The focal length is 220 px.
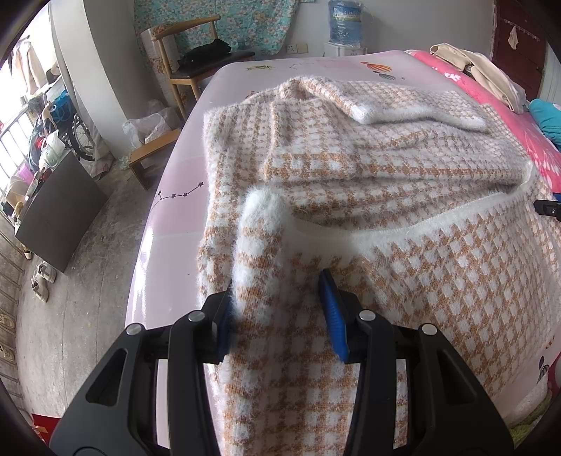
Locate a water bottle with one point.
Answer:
[345,25]

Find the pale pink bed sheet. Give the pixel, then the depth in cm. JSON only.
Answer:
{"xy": [175, 218], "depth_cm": 17.4}

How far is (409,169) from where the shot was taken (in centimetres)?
13.8

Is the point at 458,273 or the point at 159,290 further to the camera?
the point at 159,290

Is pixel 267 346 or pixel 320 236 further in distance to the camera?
pixel 320 236

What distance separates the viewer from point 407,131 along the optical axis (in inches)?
6.32

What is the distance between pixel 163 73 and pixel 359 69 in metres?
1.365

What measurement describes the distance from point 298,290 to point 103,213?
1254 mm

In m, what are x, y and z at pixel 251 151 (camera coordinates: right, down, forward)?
(-0.027, -0.065, 0.185)

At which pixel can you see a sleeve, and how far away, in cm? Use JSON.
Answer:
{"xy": [403, 105], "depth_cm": 17.9}

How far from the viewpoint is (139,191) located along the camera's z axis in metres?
0.921

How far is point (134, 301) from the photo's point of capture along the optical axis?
5.53 inches

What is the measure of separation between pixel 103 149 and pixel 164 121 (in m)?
0.544

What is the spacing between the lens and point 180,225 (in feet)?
0.555

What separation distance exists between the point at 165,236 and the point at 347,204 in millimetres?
148

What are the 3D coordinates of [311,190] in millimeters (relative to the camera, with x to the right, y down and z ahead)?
(21, -23, 147)

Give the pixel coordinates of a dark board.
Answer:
(56, 214)

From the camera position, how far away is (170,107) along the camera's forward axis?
125.8 centimetres

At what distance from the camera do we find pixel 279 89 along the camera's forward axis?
242 mm

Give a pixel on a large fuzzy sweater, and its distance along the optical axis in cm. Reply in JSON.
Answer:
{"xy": [368, 182], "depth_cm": 14.7}

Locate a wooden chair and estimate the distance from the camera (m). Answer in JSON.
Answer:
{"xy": [196, 66], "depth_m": 0.813}

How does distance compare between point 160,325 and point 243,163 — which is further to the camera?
point 243,163

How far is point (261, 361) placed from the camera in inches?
3.23
